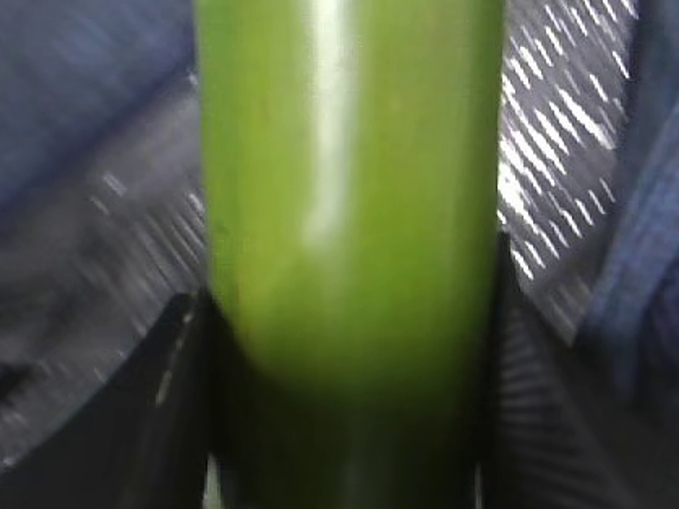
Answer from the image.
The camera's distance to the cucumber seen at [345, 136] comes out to 9.3 cm.
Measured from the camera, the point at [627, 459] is 7.8 cm away.
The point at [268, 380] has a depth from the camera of 10.7 cm.
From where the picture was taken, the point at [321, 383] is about 10.4 cm away.
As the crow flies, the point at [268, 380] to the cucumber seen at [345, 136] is 3.5 cm.
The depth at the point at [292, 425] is 10.7 cm.
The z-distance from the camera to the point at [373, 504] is 11.0 cm.
